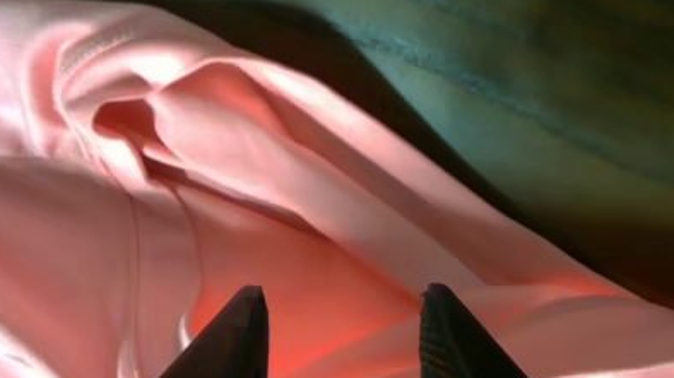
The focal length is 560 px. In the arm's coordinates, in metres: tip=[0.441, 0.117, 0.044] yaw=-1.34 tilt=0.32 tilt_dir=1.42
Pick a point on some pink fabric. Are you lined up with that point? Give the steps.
Pink fabric: at (77, 170)
Where the gripper would land: (404, 203)
Offset right in the image: about -0.105 m
Offset up in the image: about -0.005 m (measured parallel to the ground, though from here the point appears above the landing spot)
Image right, in the arm's axes = (cos(yaw), sin(yaw)) = (cos(-1.34), sin(-1.34)) = (0.229, -0.973)
Image up, in the arm's axes = (-sin(yaw), cos(yaw)) = (0.973, 0.229)
Move = offset right * image right + offset up * image up = -0.105 * (0.229, -0.973) + (-0.005) * (0.973, 0.229) = (-0.029, 0.101) m
New position = tip + move = (0.441, 0.117) + (-0.029, 0.101) = (0.412, 0.218) m
Length of the move = sqrt((-0.029)^2 + 0.101^2) = 0.105 m
Lined up (within 0.02 m)? 0.105 >= 0.02, so no
